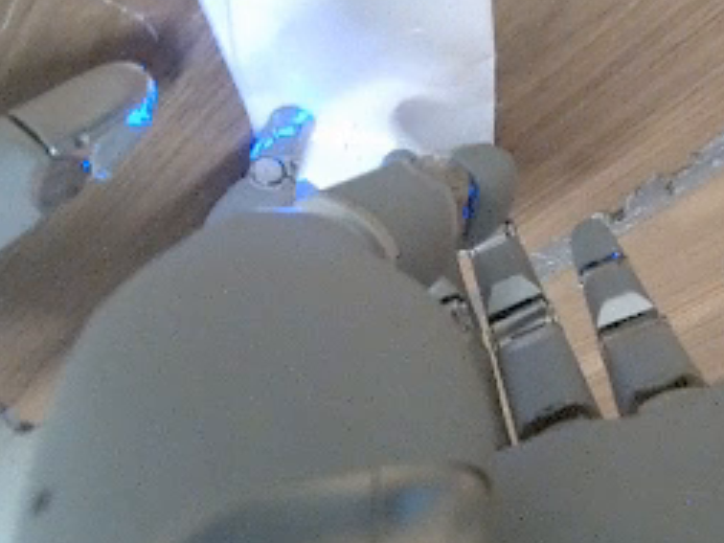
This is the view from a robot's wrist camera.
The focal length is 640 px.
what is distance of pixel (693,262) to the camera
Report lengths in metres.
About 0.264 m
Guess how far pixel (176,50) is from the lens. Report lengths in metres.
About 0.186 m
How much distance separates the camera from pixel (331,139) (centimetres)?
About 20.7 cm
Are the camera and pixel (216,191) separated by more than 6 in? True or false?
True
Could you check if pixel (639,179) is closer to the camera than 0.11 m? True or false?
False
